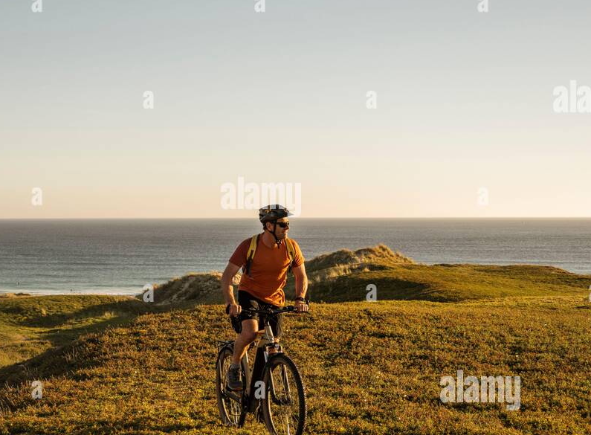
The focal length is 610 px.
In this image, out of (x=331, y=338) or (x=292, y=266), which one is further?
(x=331, y=338)

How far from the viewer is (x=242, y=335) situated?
10564mm

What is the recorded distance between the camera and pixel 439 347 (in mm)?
19558

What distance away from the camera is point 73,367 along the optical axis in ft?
61.4

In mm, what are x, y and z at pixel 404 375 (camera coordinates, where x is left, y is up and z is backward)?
(-2994, -4355, -16832)

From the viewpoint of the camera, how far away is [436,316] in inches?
965

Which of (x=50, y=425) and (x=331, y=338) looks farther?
(x=331, y=338)

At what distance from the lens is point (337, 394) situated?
1490 centimetres

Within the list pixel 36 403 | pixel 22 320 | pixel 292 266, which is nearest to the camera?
pixel 292 266

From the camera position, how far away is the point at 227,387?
452 inches

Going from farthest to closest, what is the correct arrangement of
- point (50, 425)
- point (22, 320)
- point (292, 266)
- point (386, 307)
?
1. point (22, 320)
2. point (386, 307)
3. point (50, 425)
4. point (292, 266)

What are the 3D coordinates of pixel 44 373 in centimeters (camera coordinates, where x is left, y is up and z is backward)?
(818, -509, -1924)

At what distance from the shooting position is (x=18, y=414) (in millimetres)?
13647

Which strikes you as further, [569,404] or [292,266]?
[569,404]

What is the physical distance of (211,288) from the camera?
2354 inches

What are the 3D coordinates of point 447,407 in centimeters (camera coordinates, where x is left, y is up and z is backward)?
(-347, -434, -1399)

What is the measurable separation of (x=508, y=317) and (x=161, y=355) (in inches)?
562

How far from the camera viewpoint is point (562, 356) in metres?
18.5

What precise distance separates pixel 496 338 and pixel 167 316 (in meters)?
12.3

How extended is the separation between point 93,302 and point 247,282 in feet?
187

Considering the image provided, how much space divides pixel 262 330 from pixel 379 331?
11641 millimetres

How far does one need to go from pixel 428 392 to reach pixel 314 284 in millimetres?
30735

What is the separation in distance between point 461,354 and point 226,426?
9394mm
